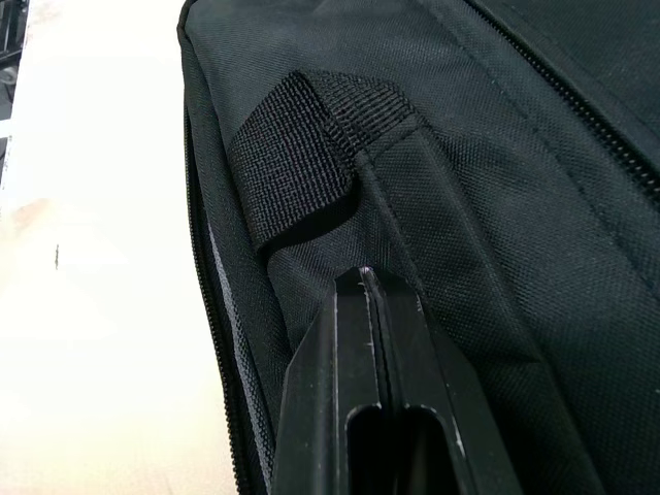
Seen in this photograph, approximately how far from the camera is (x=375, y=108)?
4.11 inches

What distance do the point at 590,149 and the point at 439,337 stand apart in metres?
0.056

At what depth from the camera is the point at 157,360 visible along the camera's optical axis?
135mm

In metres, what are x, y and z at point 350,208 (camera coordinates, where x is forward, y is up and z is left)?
(0.103, 0.010, -0.005)

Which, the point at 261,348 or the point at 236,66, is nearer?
the point at 261,348

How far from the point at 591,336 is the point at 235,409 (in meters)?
0.078

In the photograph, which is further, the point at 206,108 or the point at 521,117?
the point at 206,108

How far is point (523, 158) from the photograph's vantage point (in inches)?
3.59

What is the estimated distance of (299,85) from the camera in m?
0.118

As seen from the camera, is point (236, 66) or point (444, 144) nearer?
point (444, 144)

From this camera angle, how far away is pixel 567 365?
0.241ft

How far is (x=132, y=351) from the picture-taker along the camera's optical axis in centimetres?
13.9

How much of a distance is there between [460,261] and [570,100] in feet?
0.155

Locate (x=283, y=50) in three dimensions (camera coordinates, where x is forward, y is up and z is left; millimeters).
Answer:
(129, 63, 15)

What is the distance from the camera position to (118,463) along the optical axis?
0.124 metres

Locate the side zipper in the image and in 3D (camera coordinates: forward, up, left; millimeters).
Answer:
(209,300), at (116, -15, 34)

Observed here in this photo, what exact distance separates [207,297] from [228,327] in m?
0.013

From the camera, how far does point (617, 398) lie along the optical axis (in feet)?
0.229
